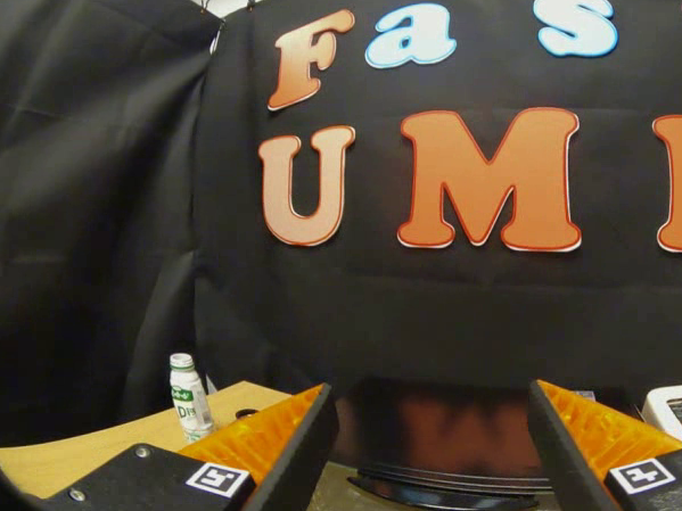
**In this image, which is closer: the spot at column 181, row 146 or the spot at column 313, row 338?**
the spot at column 313, row 338

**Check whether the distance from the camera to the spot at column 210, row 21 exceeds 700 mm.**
yes

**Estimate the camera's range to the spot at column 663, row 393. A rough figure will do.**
about 298 mm

